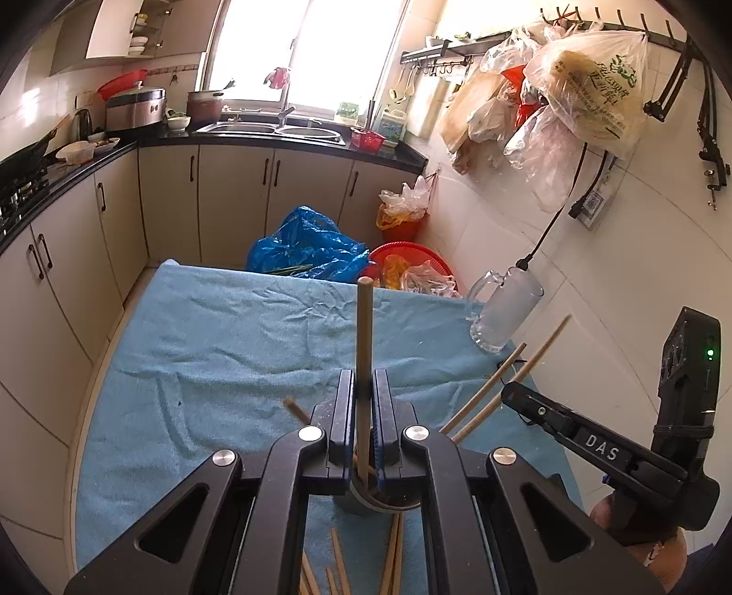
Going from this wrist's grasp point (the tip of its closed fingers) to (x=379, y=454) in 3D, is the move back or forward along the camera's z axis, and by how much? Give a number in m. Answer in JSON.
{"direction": "back", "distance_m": 0.057}

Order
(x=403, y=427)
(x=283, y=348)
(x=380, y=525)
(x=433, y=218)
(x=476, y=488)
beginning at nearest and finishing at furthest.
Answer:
(x=476, y=488), (x=403, y=427), (x=380, y=525), (x=283, y=348), (x=433, y=218)

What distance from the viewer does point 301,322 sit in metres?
0.42

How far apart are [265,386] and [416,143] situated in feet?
4.73

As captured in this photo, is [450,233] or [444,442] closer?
[444,442]

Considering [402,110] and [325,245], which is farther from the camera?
[402,110]

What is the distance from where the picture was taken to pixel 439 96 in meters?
1.03

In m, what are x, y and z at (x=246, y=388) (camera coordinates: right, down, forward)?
(-0.143, 0.101, 0.311)

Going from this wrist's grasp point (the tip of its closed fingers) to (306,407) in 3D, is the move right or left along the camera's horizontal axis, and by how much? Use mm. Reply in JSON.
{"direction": "left", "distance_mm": 70}

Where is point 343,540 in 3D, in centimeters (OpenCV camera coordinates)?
(-2.1, 23.9, 21.1)

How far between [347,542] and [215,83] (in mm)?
2057

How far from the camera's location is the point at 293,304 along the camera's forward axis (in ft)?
1.44

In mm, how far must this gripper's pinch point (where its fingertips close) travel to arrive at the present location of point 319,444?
57

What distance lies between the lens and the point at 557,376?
0.52 metres

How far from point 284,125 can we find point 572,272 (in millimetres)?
1537

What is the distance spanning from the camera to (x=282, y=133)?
45.50 inches

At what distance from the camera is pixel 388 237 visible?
1215 millimetres

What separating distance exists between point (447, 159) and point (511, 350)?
0.87 m

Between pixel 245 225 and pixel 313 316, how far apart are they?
1.07 m

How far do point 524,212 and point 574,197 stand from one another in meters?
0.17

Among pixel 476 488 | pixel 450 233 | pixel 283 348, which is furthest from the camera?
pixel 450 233

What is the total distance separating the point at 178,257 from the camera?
1.31 m

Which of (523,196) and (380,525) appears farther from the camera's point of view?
(523,196)

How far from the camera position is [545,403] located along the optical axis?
0.15 m

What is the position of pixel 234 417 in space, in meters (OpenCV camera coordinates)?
(-0.149, 0.128, 0.280)

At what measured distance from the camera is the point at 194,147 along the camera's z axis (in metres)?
0.95

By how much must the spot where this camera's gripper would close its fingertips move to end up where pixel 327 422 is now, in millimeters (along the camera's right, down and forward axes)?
(-12, 4, -43)
